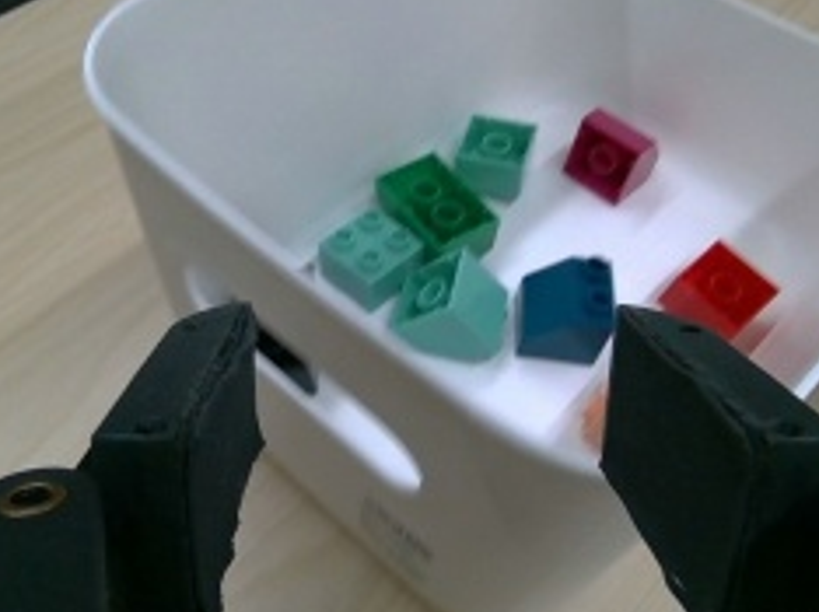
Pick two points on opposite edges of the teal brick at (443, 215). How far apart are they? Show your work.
Actual span ≈ 5.1 cm
Edges: (396, 169), (481, 253)
Apparent span = sqrt((481 - 396)^2 + (253 - 169)^2) = 120 px
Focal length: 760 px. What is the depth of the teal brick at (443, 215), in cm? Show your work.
Distance = focal length * actual span / apparent span = 760 * 5.1 / 120 = 32.3 cm
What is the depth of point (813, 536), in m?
0.07
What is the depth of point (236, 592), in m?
0.25
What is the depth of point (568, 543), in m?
0.15
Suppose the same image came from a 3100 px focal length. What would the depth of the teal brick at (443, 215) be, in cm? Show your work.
Distance = focal length * actual span / apparent span = 3100 * 5.1 / 120 = 131.7 cm
